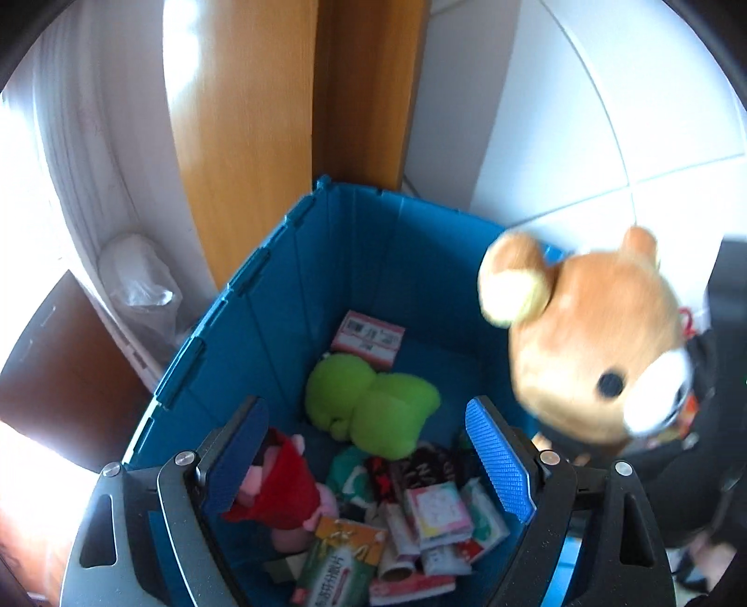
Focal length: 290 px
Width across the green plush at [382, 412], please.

roughly 0.115 m

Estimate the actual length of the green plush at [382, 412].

It's about 0.184 m long.

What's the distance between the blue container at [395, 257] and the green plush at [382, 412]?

It's about 0.239 m.

